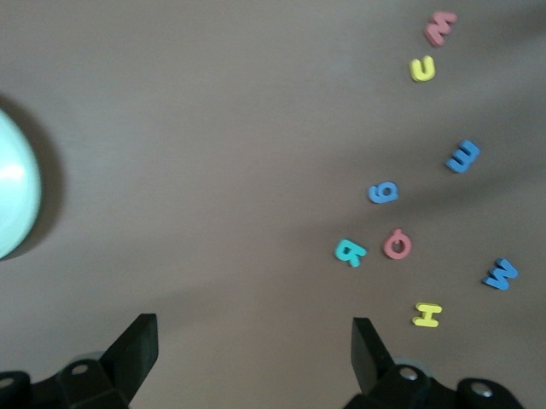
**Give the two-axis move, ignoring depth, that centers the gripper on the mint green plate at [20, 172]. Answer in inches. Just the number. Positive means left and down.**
[10.6, -3.3]

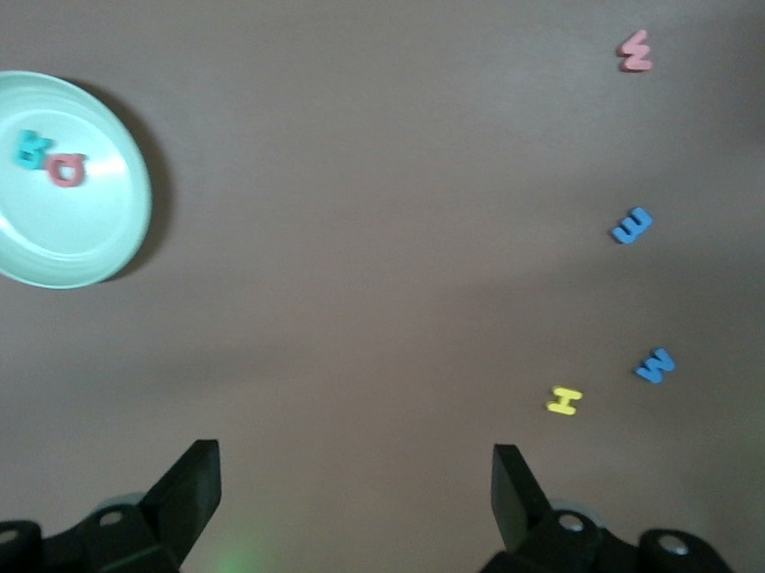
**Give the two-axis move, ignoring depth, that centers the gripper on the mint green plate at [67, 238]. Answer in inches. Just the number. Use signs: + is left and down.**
[12.2, -3.5]

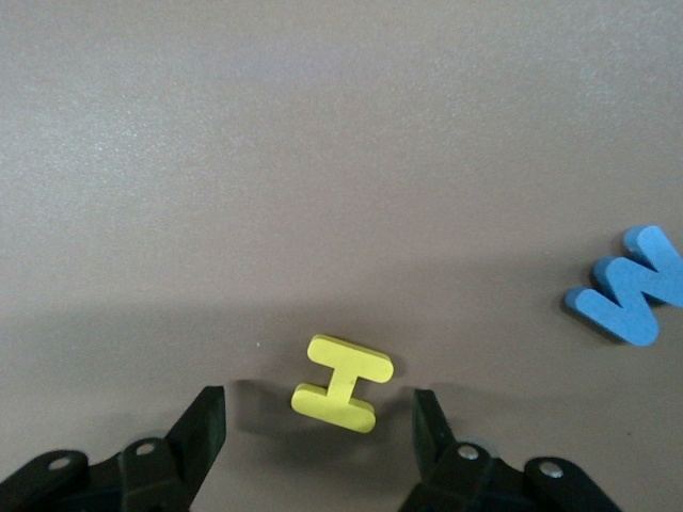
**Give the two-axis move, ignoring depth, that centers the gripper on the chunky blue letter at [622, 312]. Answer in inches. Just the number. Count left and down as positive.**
[-4.3, -1.8]

